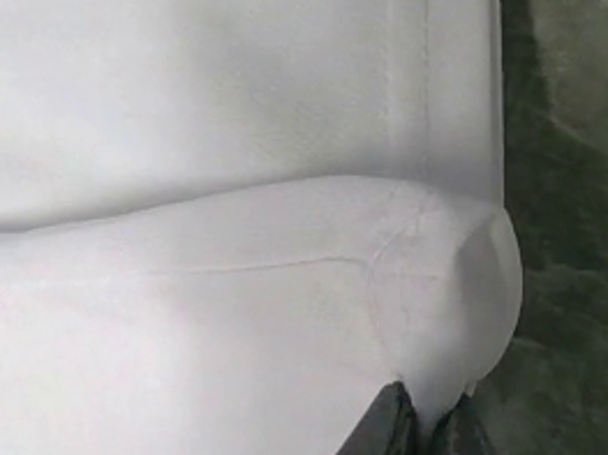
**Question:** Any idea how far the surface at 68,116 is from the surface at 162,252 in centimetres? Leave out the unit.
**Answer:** 3.6

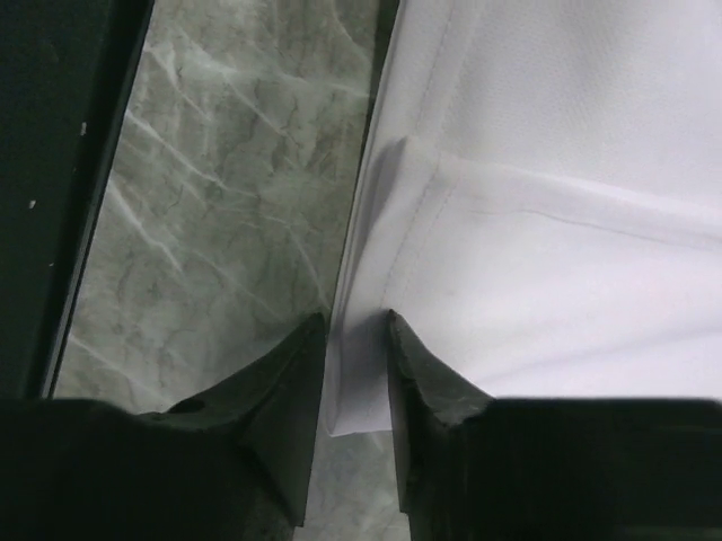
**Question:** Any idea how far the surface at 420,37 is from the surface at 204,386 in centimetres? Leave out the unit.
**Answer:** 13.1

